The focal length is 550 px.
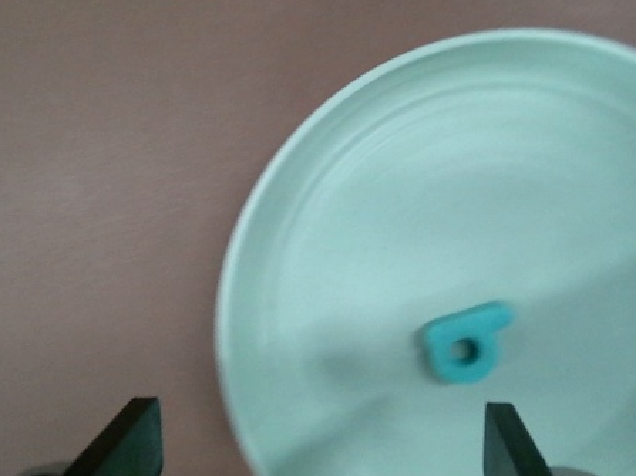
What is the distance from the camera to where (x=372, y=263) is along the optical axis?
7.95 inches

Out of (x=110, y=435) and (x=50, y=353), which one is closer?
(x=110, y=435)

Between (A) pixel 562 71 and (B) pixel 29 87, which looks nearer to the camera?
(A) pixel 562 71

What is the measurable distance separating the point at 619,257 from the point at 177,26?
0.18 meters

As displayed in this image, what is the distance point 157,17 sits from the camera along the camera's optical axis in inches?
7.93

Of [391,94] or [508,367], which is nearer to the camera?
[391,94]

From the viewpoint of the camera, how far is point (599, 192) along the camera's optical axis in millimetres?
193

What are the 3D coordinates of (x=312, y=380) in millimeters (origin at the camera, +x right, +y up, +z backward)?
(-2, -52, -205)

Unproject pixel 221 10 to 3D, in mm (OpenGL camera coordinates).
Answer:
(-35, 83, -200)

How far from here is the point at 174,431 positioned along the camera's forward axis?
21.9 cm

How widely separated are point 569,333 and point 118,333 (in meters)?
0.17

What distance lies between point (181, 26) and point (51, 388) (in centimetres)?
14.5

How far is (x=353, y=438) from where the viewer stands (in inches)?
8.17

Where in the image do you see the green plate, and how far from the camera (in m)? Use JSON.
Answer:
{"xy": [588, 155], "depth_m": 0.192}

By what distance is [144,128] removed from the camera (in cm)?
20.6

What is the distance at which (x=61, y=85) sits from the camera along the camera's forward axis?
0.21 meters

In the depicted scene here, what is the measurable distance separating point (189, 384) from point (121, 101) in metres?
0.11

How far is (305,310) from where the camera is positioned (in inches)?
7.99
